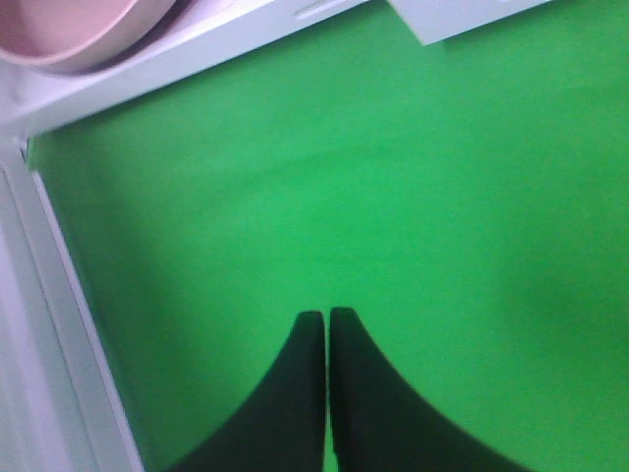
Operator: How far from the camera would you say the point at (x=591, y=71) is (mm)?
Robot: 199 millimeters from the camera.
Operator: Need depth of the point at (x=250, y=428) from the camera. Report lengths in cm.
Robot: It's roughly 7.1 centimeters from the lens.
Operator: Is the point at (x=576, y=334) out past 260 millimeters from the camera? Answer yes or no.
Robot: No
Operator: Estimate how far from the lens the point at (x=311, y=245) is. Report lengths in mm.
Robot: It's roughly 256 millimeters from the lens.
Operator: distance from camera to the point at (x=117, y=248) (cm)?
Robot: About 33.2 centimeters.
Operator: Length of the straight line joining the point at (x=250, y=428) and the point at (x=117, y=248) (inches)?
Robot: Approximately 11.4 inches.
